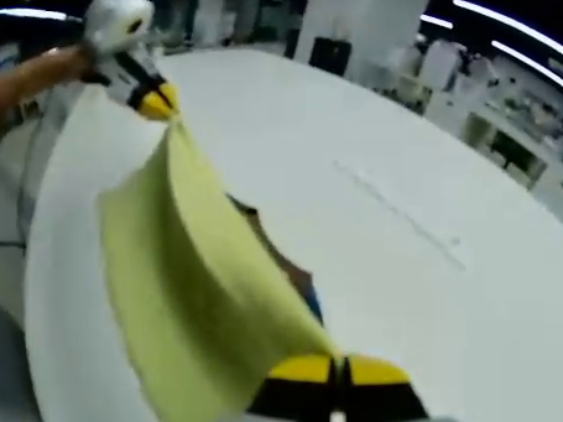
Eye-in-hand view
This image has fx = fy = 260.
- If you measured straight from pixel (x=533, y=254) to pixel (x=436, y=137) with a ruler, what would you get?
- 43.1cm
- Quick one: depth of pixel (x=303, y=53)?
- I'd say 272.0cm.
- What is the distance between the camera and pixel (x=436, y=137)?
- I'd say 62.5cm.
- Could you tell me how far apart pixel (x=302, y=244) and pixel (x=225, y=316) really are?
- Best guess: 15.0cm.
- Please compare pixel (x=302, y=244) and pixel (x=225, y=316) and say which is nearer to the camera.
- Pixel (x=225, y=316), by the look of it.
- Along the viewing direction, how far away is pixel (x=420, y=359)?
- Around 19.9cm.
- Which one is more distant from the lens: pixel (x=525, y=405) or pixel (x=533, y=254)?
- Pixel (x=533, y=254) is the more distant one.
